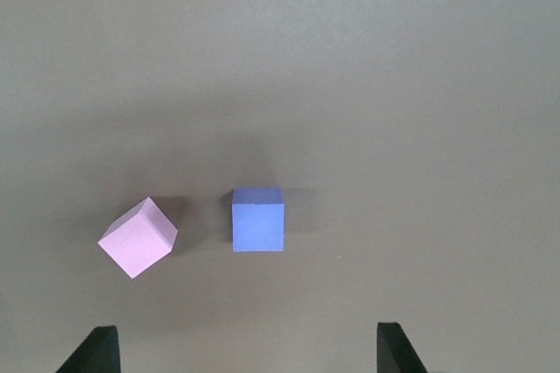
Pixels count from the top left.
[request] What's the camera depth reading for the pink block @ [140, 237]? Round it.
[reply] 20 inches
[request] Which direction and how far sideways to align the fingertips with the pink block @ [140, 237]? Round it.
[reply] 6 inches left
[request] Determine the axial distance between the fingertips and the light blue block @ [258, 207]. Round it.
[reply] 13 inches
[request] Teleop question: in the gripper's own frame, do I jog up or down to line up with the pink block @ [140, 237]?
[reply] down
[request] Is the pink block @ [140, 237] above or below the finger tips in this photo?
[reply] above
